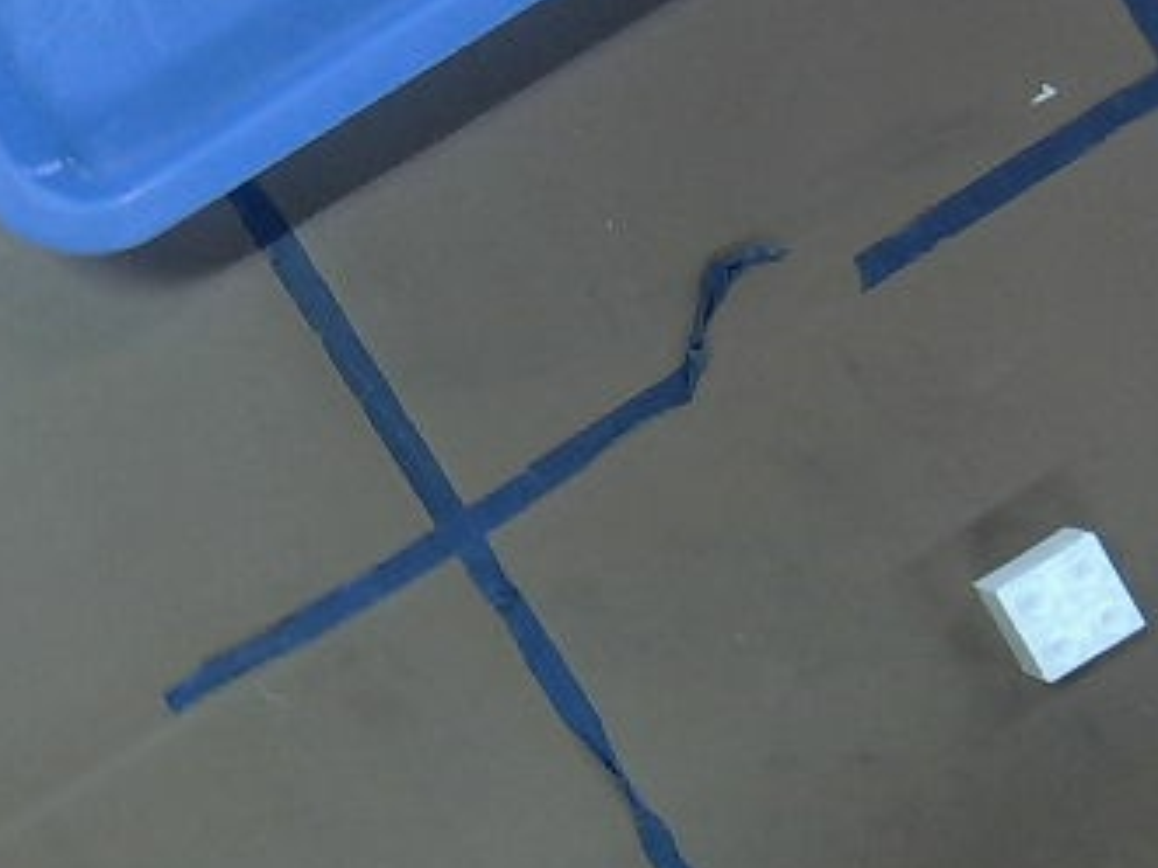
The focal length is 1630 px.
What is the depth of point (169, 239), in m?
0.467
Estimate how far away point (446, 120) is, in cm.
46.0
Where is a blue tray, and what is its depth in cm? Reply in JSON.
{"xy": [124, 12], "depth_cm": 45.5}
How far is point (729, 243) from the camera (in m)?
0.465
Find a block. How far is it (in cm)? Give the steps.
Location: (1058, 600)
Edges: (1027, 549), (1094, 661)
Span in pixels = sqrt((1094 - 1027)^2 + (661 - 549)^2) = 131 px
Physical span ≈ 3.7 cm
Depth = focal length * physical span / span in pixels = 1630 * 3.7 / 131 = 46.0 cm
